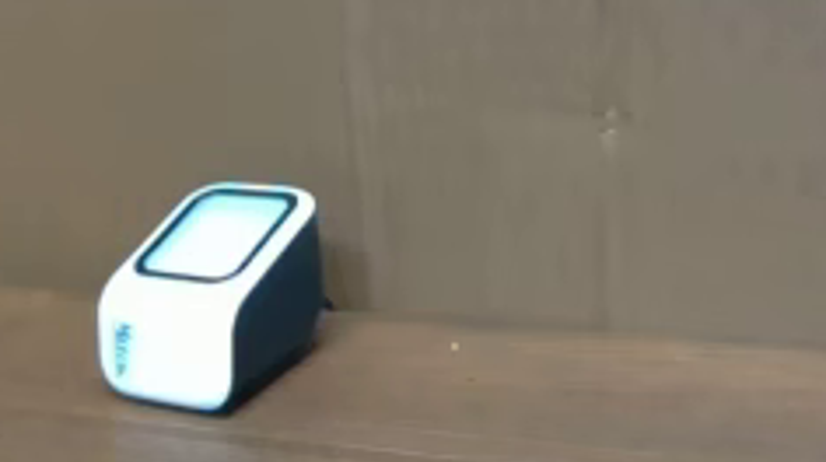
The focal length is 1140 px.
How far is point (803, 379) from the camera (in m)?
0.566
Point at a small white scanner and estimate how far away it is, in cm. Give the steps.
Location: (211, 306)
Edges: (103, 297), (323, 297)
Size in pixels = 323 - 103 = 220 px
Actual size ≈ 12.3 cm
Distance from the camera = focal length · actual size / size in pixels = 1140 · 12.3 / 220 = 63.7 cm
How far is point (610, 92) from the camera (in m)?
0.592
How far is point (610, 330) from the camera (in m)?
0.645
